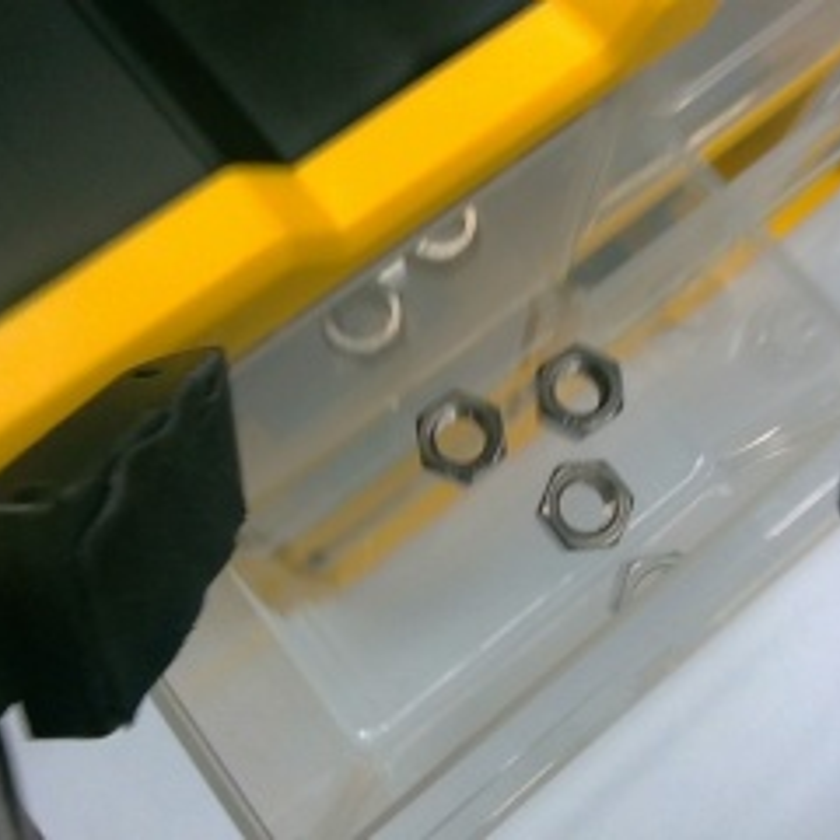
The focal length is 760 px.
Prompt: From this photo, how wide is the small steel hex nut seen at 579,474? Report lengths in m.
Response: ~0.050 m.

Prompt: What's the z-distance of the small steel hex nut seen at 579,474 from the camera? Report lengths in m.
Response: ~0.417 m.

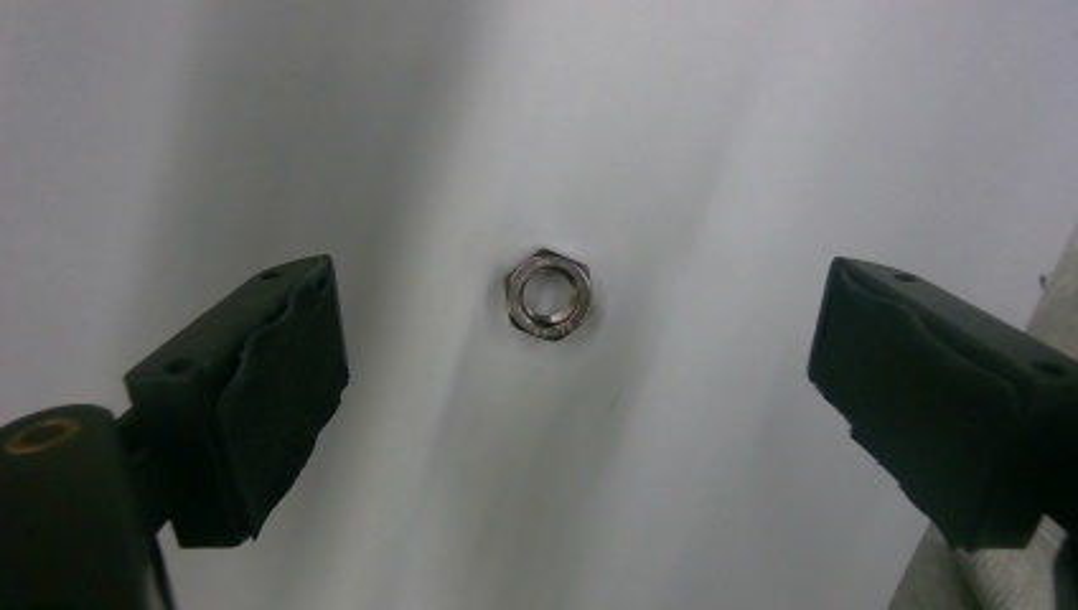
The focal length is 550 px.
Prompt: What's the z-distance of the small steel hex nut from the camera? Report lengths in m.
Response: ~0.138 m.

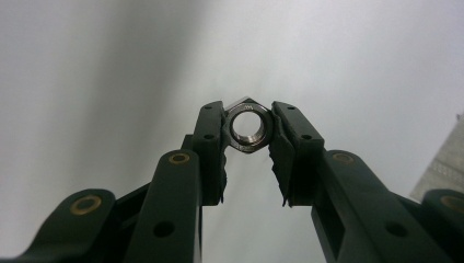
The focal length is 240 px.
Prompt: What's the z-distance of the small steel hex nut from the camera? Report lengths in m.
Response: ~0.097 m.

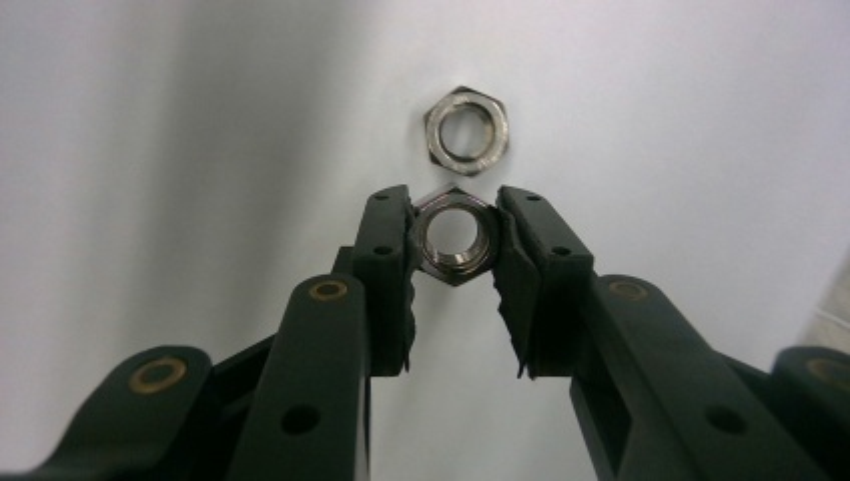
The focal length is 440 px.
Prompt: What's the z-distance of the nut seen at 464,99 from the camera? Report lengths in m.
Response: ~0.113 m.

